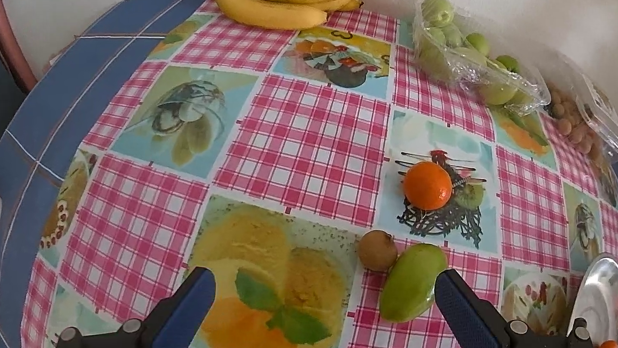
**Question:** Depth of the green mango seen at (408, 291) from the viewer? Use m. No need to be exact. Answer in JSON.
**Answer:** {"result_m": 0.14}

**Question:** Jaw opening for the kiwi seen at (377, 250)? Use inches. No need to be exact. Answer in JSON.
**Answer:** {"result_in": 1}

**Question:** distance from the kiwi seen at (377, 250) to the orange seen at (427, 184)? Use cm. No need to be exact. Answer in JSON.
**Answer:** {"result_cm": 6}

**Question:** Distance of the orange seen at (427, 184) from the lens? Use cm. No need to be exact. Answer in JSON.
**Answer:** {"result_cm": 18}

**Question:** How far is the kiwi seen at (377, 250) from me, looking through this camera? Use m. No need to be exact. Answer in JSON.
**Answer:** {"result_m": 0.16}

